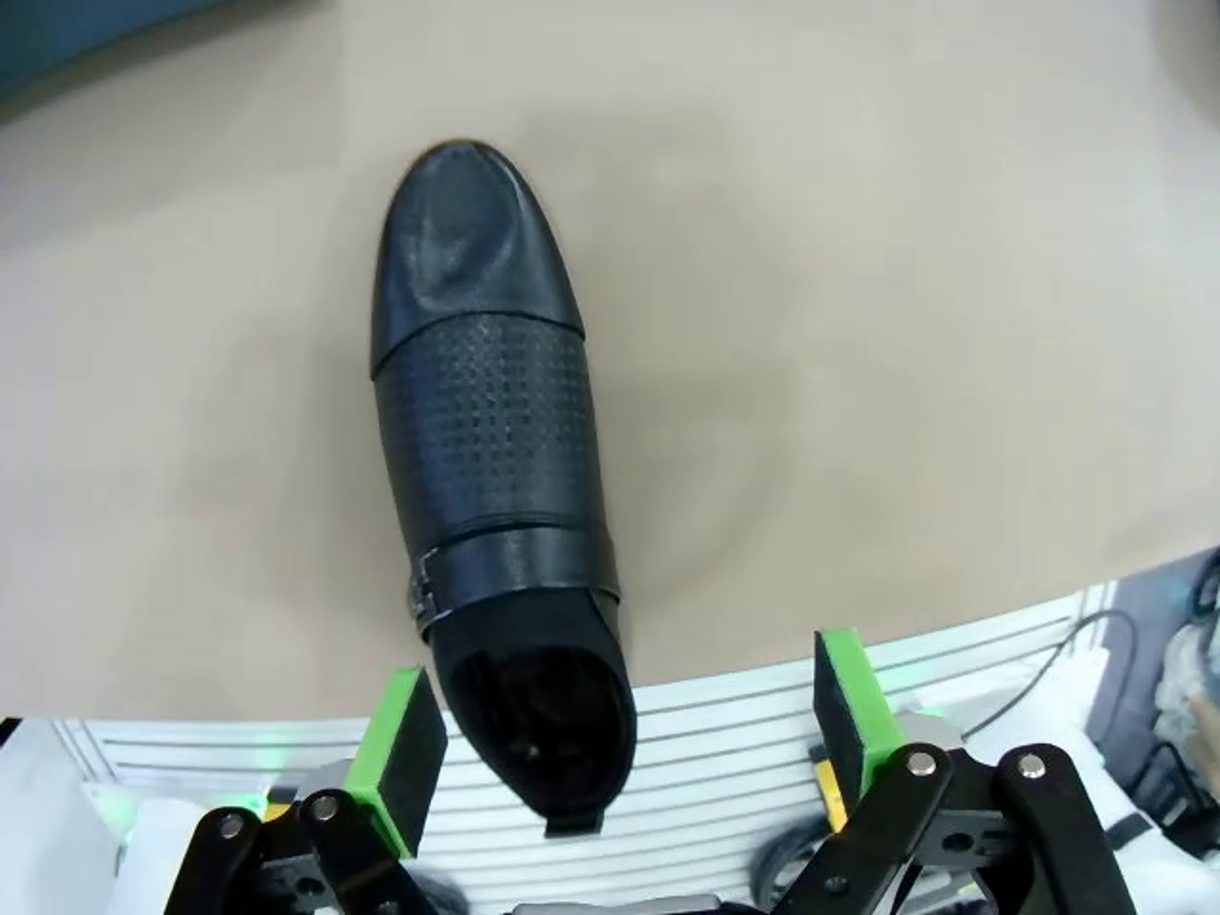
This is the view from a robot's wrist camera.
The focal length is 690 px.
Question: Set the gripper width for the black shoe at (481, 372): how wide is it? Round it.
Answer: 7 centimetres, roughly.

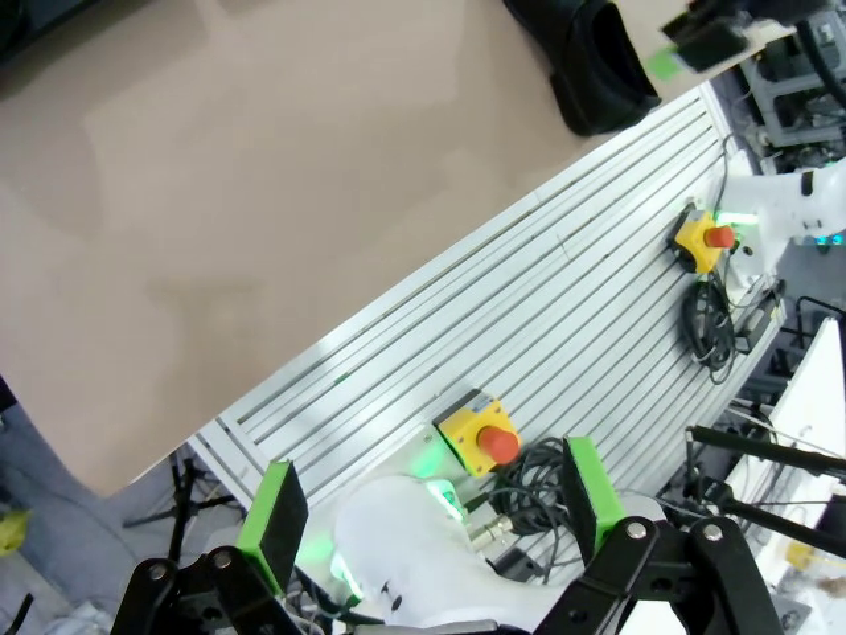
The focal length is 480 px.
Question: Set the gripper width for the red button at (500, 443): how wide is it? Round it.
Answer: 4 centimetres, roughly.

